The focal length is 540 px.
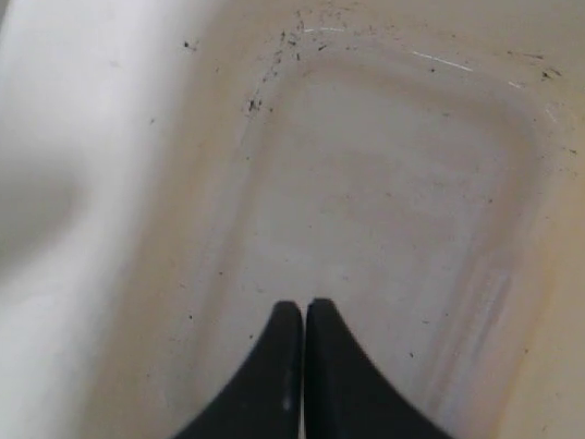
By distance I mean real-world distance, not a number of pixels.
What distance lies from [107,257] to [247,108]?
0.312 feet

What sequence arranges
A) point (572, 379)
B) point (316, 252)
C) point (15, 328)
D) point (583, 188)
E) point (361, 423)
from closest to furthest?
point (361, 423), point (15, 328), point (572, 379), point (583, 188), point (316, 252)

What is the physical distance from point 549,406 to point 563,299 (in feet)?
0.14

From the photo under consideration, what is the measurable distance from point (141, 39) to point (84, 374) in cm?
12.7

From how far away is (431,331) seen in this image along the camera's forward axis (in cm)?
24.1

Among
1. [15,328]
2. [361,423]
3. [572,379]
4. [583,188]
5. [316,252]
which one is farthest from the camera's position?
[316,252]

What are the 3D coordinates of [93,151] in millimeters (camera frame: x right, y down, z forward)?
(-58, -20, 159)

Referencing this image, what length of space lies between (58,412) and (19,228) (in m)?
0.09

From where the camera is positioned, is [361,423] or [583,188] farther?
[583,188]

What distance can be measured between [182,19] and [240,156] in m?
0.09

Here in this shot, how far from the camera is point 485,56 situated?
0.22 meters

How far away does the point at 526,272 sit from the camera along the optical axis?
0.756 feet

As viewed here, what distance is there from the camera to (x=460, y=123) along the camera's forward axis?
0.23 meters

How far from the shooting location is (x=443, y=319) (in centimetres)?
23.9

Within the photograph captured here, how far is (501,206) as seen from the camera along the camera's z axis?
9.12 inches

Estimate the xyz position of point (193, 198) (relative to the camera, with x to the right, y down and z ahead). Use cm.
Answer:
(-4.6, -1.0, 25.0)

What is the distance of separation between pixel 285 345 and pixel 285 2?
16.4cm

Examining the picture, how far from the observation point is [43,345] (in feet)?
0.57

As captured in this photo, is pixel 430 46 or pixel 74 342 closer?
pixel 74 342

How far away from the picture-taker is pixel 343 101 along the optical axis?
0.789 feet

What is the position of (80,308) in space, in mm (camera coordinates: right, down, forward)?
(-72, 30, 187)

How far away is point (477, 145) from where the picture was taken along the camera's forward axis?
0.23 meters

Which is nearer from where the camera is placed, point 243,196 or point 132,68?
point 132,68
